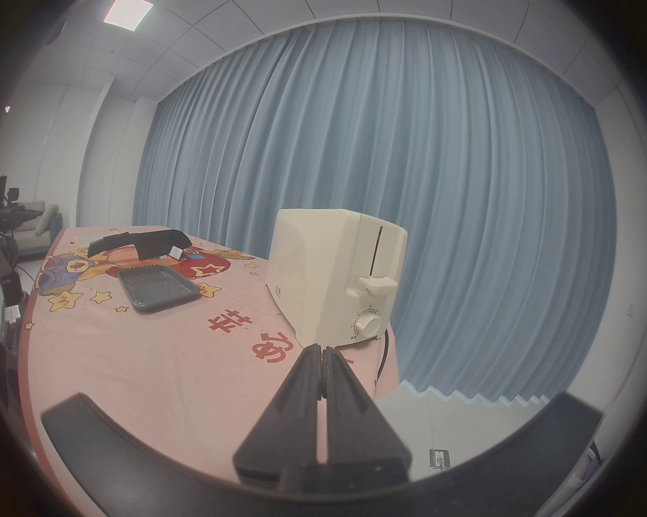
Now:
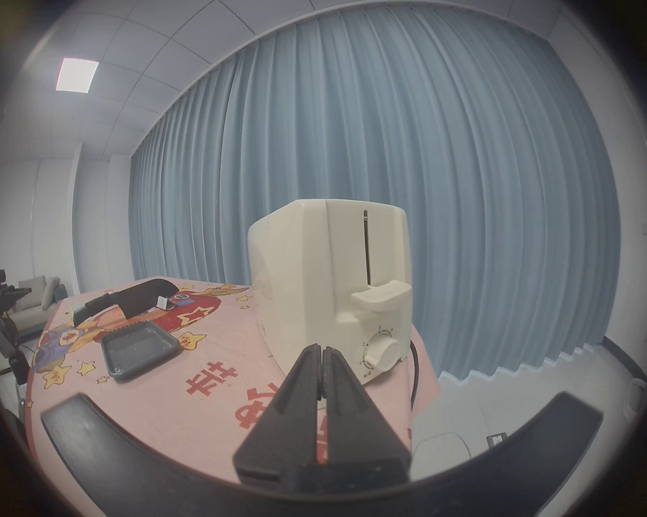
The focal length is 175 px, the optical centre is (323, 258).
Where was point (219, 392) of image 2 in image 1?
[237, 332]
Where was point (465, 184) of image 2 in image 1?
[470, 217]
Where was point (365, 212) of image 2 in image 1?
[381, 227]
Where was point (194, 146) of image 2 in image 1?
[226, 109]
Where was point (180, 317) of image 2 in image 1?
[194, 269]
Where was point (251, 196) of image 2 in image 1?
[271, 172]
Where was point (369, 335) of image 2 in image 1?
[362, 309]
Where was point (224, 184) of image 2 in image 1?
[248, 154]
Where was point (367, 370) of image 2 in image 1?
[354, 334]
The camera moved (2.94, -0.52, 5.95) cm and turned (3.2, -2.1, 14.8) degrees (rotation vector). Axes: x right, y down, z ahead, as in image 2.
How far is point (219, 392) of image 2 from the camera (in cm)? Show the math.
In image 1: (237, 332)
Lens distortion: too large to triangulate
Depth by eye ≈ 12.1 cm
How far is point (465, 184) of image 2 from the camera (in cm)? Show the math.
In image 1: (470, 217)
Lens distortion: too large to triangulate
Depth by eye ≈ 64.0 cm
